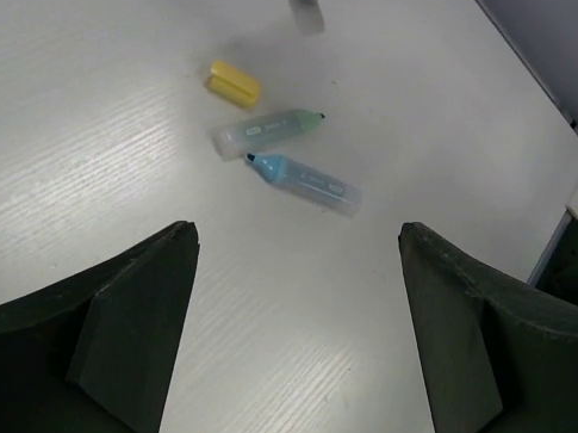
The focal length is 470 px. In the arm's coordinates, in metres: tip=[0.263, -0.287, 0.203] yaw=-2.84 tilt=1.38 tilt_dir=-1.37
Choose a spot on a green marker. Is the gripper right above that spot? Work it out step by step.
Green marker: at (249, 136)
Going straight down, the gripper lands at: (170, 321)
Gap right in the image ≈ 0.038 m
Gap up in the image ≈ 0.139 m
Image right, in the arm's axes = (cos(yaw), sin(yaw)) = (cos(-2.84), sin(-2.84)) = (-0.955, -0.297)
Image up, in the arm's axes = (-sin(yaw), cos(yaw)) = (0.297, -0.955)
Move = gap right × image right + gap up × image up = 0.038 × (-0.955, -0.297) + 0.139 × (0.297, -0.955) = (0.005, -0.144) m
Target = tip + move = (0.263, -0.287) + (0.005, -0.144) = (0.268, -0.431) m
Distance to move = √(0.005² + (-0.144)²) = 0.144 m
Lined up (within 0.02 m)? 0.144 ≥ 0.02, so no
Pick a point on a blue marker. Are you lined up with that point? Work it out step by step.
Blue marker: at (281, 172)
Going straight down, the gripper lands at: (170, 321)
Gap right in the image ≈ 0.067 m
Gap up in the image ≈ 0.116 m
Image right, in the arm's axes = (cos(yaw), sin(yaw)) = (cos(-2.84), sin(-2.84)) = (-0.955, -0.297)
Image up, in the arm's axes = (-sin(yaw), cos(yaw)) = (0.297, -0.955)
Move = gap right × image right + gap up × image up = 0.067 × (-0.955, -0.297) + 0.116 × (0.297, -0.955) = (-0.030, -0.131) m
Target = tip + move = (0.263, -0.287) + (-0.030, -0.131) = (0.233, -0.418) m
Distance to move = √((-0.030)² + (-0.131)²) = 0.134 m
Lined up (within 0.02 m)? 0.134 ≥ 0.02, so no
